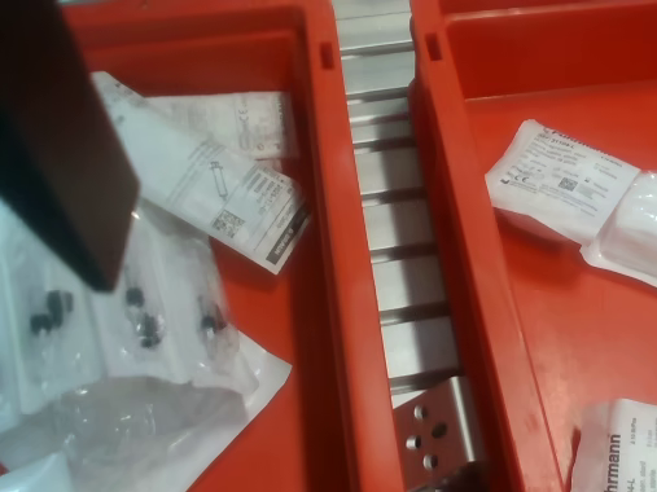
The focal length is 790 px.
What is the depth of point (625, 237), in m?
0.418
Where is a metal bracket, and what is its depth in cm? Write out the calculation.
Location: (436, 424)
Edges: (427, 390), (448, 483)
Apparent span = sqrt((448 - 427)^2 + (483 - 390)^2) = 95 px
True span: about 4.3 cm
Distance from the camera = focal length * true span / apparent span = 790 * 4.3 / 95 = 35.8 cm
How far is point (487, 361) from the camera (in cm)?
32.2
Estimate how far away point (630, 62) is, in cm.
48.8
